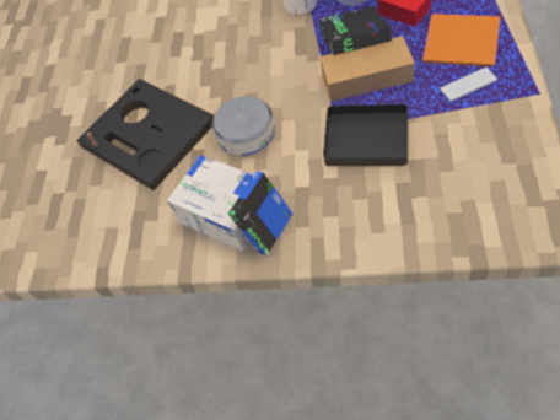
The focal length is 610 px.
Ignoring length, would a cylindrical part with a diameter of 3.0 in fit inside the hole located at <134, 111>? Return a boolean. False
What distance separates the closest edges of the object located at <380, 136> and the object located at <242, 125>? About 2.8 in
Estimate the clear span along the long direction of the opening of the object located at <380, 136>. About 4.1 in
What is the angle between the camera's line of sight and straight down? About 34 degrees
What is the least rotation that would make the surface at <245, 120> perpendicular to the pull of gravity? About 0 degrees
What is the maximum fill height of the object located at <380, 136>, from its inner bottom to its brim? About 0.7 in
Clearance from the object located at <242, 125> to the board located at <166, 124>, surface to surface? About 0.4 in
